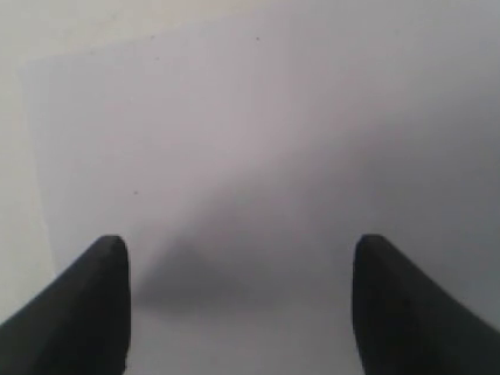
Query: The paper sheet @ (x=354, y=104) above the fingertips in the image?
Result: Yes.
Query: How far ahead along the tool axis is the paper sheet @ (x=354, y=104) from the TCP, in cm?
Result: 3.5 centimetres.
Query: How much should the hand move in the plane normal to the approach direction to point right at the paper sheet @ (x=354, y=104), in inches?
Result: The gripper should go 1.1 inches to the right and 1.0 inches up.
